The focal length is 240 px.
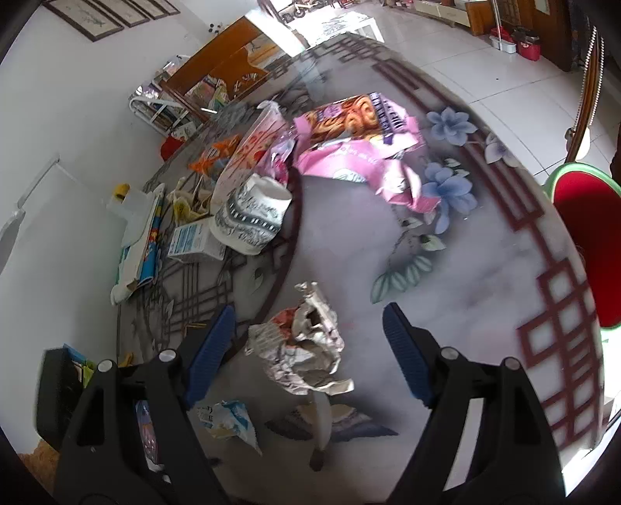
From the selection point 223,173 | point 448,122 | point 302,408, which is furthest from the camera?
point 223,173

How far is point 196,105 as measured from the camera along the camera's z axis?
606 mm

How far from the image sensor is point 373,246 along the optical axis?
213 mm

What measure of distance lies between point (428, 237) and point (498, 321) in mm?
95

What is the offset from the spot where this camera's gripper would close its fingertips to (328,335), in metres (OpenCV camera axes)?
(0.014, 0.034, 0.047)

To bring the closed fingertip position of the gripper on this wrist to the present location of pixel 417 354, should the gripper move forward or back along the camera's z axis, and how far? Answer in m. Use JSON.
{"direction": "back", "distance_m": 0.053}

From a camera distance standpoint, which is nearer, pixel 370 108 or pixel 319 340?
pixel 319 340

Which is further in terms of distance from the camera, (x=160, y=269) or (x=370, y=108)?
(x=160, y=269)

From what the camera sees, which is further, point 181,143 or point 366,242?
point 181,143

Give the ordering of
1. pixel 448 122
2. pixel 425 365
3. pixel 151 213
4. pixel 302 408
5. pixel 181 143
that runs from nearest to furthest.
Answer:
pixel 425 365 → pixel 302 408 → pixel 448 122 → pixel 151 213 → pixel 181 143

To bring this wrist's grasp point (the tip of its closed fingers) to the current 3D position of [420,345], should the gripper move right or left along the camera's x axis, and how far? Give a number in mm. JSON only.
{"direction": "right", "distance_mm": 42}

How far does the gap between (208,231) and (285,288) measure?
0.437 ft

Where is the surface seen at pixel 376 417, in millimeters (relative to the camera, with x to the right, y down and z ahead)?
(56, 141, 152)

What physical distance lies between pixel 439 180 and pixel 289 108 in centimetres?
30.7

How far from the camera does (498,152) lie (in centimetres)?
17.1

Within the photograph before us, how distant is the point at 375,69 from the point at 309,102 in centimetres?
13.1

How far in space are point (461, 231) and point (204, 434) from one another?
1.247 ft

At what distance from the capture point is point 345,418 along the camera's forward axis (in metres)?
0.16

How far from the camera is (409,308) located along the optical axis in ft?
0.58

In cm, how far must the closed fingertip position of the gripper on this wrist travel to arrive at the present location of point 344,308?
8.5

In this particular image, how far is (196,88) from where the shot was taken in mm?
1038

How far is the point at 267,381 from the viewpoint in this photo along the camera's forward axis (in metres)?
0.21

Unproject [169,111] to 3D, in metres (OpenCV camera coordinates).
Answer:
(-0.664, -0.633, 0.873)

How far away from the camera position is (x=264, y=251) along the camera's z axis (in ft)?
0.92

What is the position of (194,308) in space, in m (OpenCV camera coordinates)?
(-0.168, 0.095, 0.315)

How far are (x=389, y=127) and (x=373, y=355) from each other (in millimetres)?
195

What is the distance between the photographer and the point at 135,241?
50.0 cm
